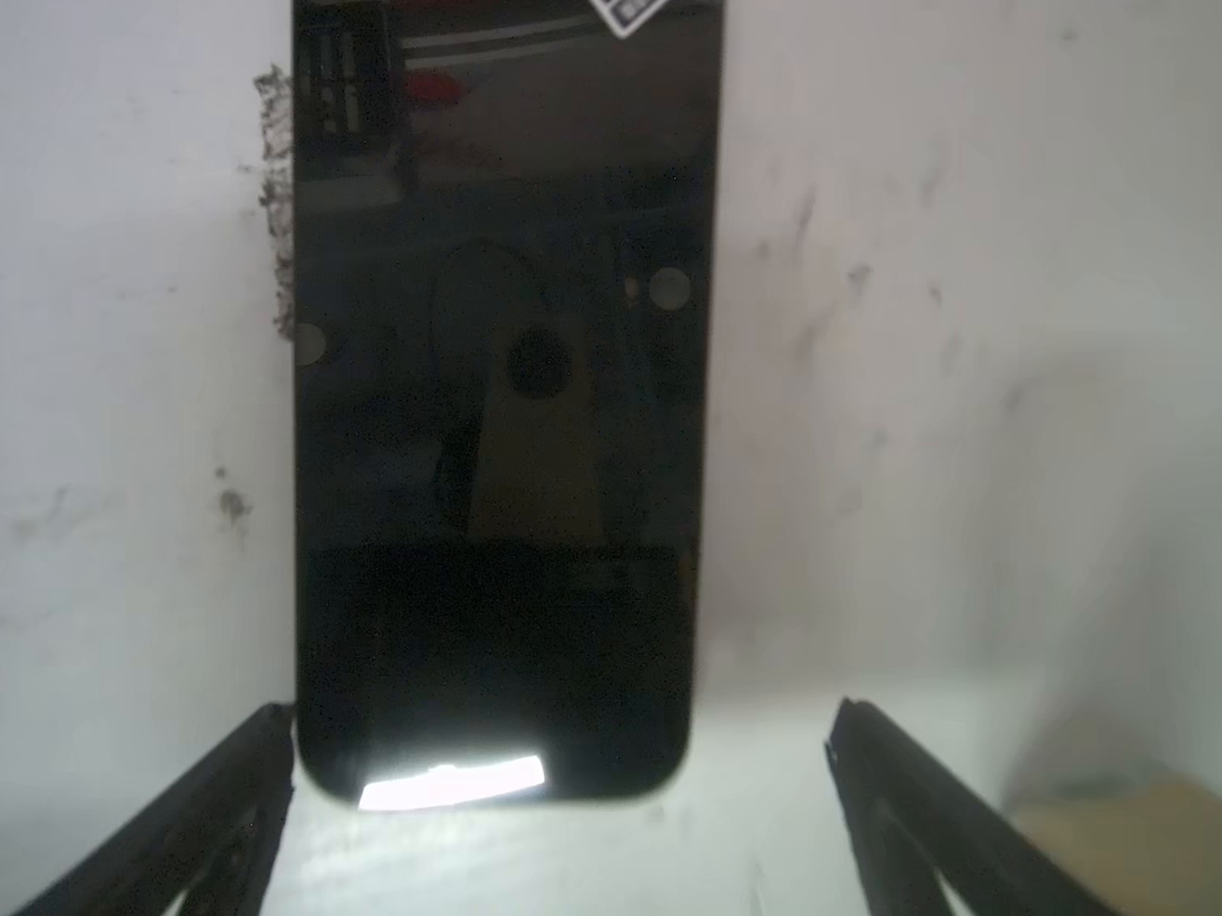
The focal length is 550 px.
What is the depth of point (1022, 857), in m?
0.062
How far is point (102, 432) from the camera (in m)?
0.099
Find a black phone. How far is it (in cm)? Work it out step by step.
Position in the image: (503, 141)
Edges: (295, 366), (705, 373)
Size in the image = sqrt((705 - 295)**2 + (373 - 366)**2) = 410 px
Real size ~ 7.2 cm
Distance = focal length * real size / size in the image = 550 * 7.2 / 410 = 9.7 cm
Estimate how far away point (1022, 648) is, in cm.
11.4
